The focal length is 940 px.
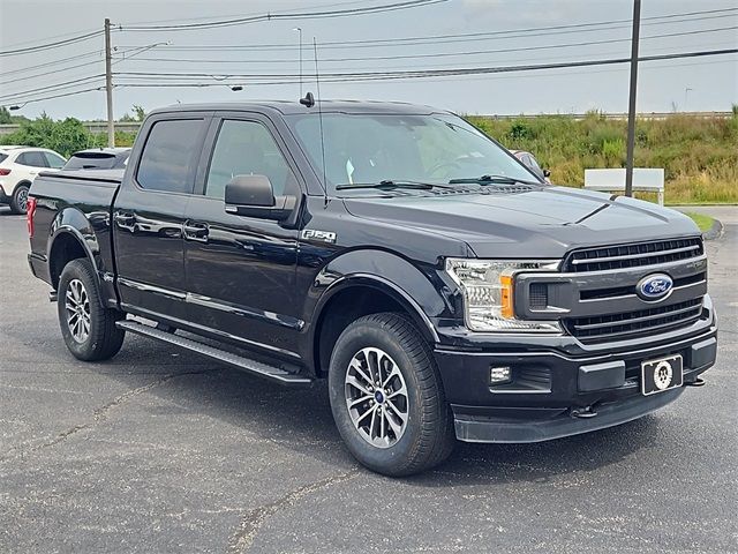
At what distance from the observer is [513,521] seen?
13.5ft

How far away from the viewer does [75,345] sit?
24.2 ft

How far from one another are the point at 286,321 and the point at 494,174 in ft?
5.44

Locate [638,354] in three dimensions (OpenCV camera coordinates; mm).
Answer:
(1266, 366, 4434)

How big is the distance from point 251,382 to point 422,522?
275 cm

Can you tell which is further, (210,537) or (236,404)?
(236,404)

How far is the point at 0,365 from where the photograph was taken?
23.9 ft

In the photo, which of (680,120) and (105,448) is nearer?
(105,448)

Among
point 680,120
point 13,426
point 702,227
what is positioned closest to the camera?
point 13,426

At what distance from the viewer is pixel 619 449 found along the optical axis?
507cm

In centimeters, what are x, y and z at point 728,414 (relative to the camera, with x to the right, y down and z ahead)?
(217, 83, 570)

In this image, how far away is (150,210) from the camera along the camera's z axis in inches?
247

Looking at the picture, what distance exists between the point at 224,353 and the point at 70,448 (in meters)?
1.07

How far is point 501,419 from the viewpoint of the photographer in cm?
441

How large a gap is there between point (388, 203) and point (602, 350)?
1361 mm

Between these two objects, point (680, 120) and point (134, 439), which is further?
point (680, 120)

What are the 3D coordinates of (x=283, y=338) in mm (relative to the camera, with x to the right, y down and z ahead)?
(-484, 348, 5316)

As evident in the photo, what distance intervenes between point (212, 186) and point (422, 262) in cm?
196

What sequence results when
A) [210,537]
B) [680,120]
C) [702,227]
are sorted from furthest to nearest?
[680,120], [702,227], [210,537]

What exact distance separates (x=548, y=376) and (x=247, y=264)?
2002 mm

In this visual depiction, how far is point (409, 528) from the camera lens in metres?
4.07

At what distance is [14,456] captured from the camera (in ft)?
16.8

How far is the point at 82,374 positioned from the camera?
6.97 metres
